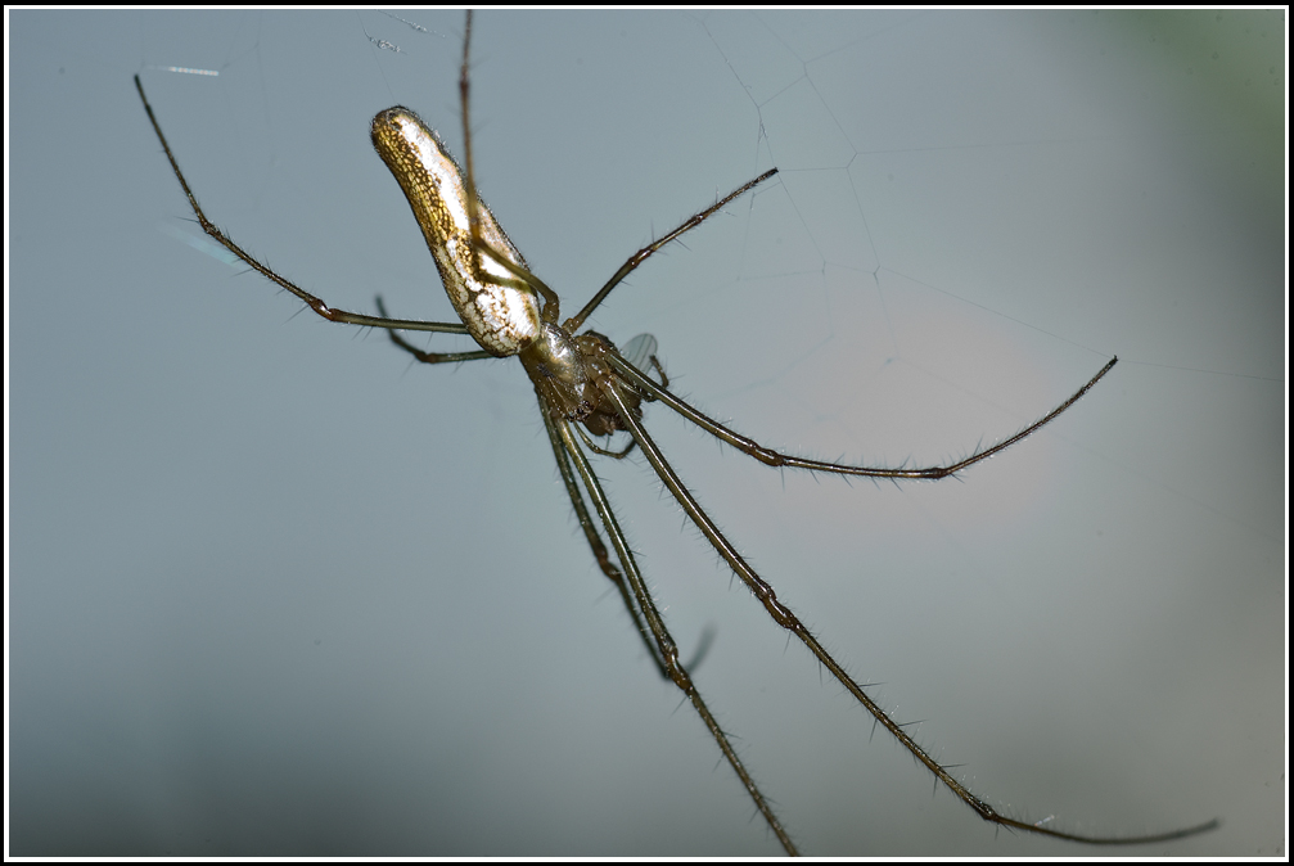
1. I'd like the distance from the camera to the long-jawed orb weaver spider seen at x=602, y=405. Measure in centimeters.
2.2
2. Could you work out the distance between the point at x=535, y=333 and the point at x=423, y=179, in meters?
0.004
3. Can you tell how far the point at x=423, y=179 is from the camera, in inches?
0.8
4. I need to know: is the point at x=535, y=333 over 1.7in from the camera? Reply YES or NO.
NO
